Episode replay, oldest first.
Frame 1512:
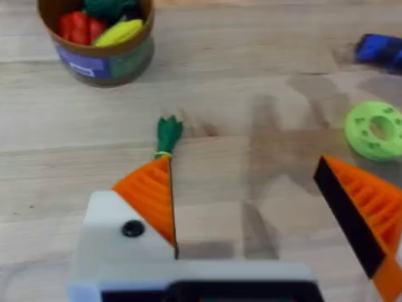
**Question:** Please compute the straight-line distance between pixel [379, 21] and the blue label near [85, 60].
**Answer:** Around 49.4 cm

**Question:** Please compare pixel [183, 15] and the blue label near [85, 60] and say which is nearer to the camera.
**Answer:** The blue label near [85, 60]

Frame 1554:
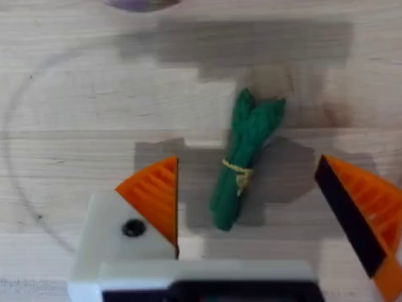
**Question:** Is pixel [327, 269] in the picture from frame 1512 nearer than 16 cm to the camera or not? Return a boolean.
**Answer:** False

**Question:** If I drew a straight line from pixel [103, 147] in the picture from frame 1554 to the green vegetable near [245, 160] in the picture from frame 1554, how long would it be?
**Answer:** Around 11.2 cm

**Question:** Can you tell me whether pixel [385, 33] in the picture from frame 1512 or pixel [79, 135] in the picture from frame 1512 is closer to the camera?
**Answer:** Pixel [79, 135] in the picture from frame 1512

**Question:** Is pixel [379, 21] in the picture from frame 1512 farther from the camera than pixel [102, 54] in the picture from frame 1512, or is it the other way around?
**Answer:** Pixel [379, 21] in the picture from frame 1512

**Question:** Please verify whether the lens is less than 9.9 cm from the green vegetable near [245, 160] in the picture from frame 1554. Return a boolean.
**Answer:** False

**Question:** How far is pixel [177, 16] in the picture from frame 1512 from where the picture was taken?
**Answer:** Around 49.2 cm

